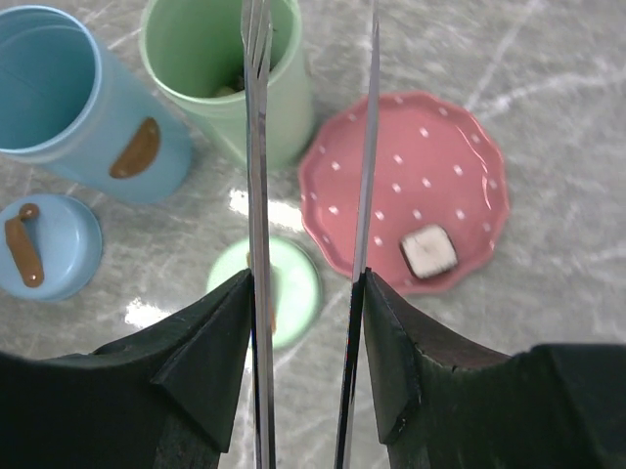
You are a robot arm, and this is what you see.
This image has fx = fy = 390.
[request] Please determine how far apart the green lunch box tub at pixel (220, 59) and the surface at (522, 89) are.
[reply] 302 mm
[request] Estimate the real-world distance between the surface at (228, 384) and the pink plate at pixel (391, 166).
[reply] 305 mm
[request] Depth to the green lunch box tub at pixel (220, 59), please.
[reply] 343 mm
